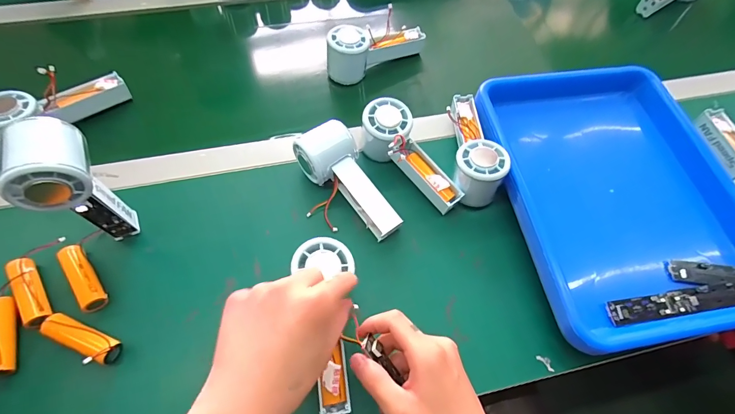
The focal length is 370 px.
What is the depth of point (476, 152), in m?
0.425
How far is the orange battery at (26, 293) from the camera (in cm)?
36.0
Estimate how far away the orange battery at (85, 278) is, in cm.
37.7
